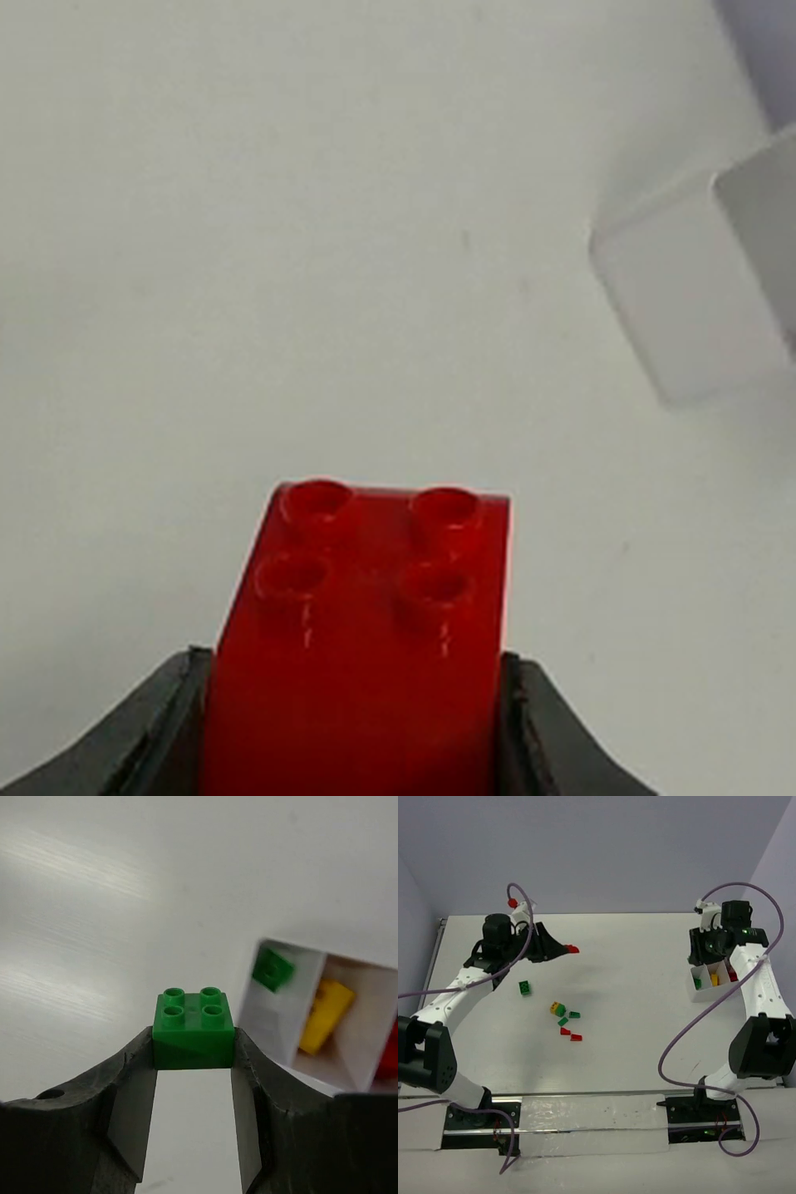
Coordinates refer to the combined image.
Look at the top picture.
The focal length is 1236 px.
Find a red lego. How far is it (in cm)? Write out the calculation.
Location: (353, 681)
Endpoints: (212, 671), (495, 691)
Apparent size = sqrt((495 - 212)^2 + (691 - 671)^2) = 284 px
Physical size ≈ 3.0 cm
Distance = focal length * physical size / apparent size = 1236 * 3.0 / 284 = 13.1 cm
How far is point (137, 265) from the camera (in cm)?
41.0
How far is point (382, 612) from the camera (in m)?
0.14
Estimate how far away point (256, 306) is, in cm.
43.9
